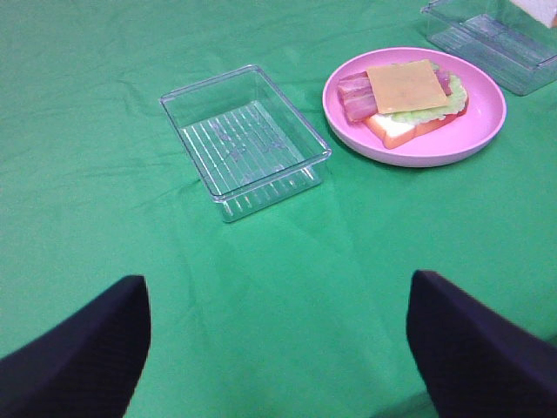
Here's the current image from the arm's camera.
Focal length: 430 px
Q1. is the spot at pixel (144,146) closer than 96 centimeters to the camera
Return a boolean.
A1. True

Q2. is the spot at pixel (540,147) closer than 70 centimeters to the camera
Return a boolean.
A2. True

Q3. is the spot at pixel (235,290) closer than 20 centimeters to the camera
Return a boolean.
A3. False

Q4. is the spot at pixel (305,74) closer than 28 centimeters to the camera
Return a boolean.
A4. False

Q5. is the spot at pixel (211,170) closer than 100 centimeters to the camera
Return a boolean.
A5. True

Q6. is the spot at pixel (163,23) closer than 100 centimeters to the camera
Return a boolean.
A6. True

